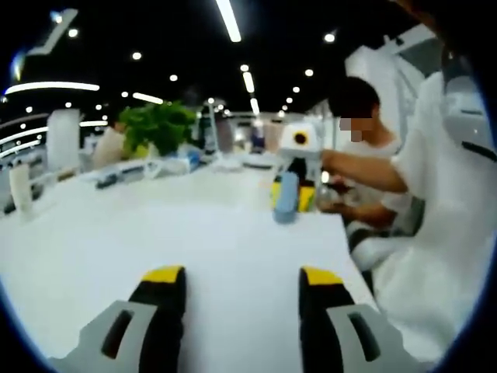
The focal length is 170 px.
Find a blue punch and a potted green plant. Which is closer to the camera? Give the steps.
Blue punch: pixel (285, 210), depth ≈ 18.8 cm
Potted green plant: pixel (163, 126), depth ≈ 44.4 cm
Depths: 18.8 < 44.4
Closer to the camera: blue punch
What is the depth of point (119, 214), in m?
0.21
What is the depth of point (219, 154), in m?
0.57
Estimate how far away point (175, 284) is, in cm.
7.4
